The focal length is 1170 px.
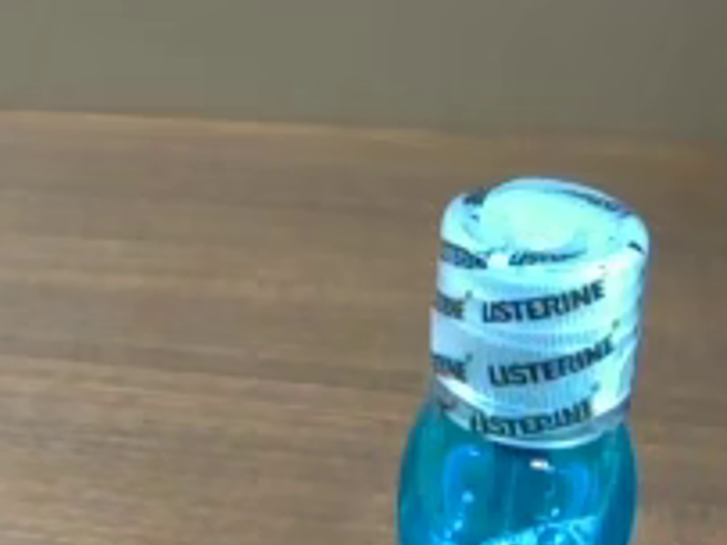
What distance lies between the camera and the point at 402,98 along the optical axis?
2.018 feet

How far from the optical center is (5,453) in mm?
393

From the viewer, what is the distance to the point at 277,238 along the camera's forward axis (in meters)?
0.523

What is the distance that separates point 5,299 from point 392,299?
0.159m

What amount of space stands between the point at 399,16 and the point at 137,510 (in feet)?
1.027

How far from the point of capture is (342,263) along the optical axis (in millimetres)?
507

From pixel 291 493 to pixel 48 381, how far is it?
0.107 metres

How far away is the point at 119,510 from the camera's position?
372 mm

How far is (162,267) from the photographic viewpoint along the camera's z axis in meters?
0.499

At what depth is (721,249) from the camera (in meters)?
0.525

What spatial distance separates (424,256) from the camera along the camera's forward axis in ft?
1.680

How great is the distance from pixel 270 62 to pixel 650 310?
24.1cm

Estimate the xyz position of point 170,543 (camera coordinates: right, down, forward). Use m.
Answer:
(-0.060, 0.082, 0.362)

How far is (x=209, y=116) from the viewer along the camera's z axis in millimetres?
628

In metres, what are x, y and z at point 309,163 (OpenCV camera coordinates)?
(-0.028, -0.056, 0.589)

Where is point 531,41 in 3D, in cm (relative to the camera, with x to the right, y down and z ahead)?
(8.4, -11.8, 59.4)
